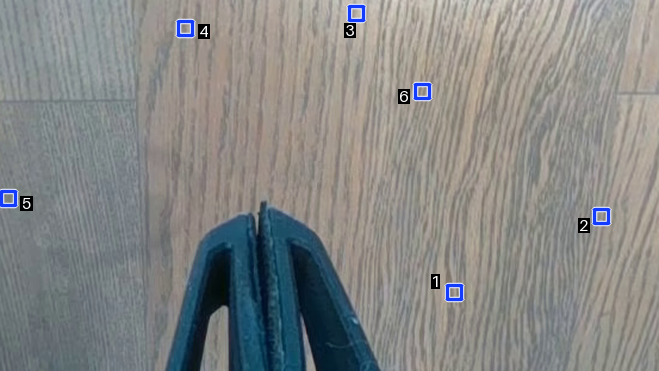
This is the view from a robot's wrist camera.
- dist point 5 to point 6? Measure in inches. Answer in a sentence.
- A straight line from point 5 to point 6 would be 9.1 inches long.
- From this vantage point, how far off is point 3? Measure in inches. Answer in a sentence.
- From the lens, point 3 is about 15.9 inches away.
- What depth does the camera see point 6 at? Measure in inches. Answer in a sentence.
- Point 6 sits 16.5 inches from the camera.
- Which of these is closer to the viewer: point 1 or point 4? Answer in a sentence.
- Depth-wise, of point 1 and point 4, the nearer is point 4.
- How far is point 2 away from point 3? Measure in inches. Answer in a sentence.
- From point 2 to point 3 it is 7.0 inches.
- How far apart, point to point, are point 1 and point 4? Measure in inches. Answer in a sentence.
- The direct distance between point 1 and point 4 works out to 8.3 inches.
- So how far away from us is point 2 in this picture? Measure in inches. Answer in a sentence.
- As far as I can tell, point 2 is 17.9 inches from the camera.
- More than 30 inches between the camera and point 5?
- no
